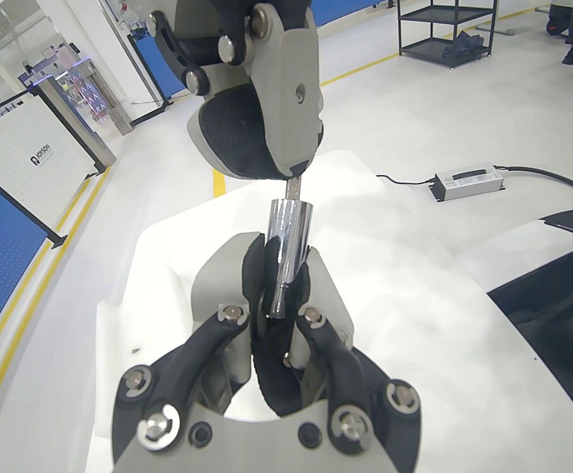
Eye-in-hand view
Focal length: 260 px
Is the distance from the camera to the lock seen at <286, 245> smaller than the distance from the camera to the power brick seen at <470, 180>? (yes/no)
Yes.
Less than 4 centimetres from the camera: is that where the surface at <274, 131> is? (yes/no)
No.
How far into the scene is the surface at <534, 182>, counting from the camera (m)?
1.216
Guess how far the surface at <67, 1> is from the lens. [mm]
3145
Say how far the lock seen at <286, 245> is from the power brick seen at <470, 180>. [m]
1.435
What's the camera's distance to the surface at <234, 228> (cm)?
57.2
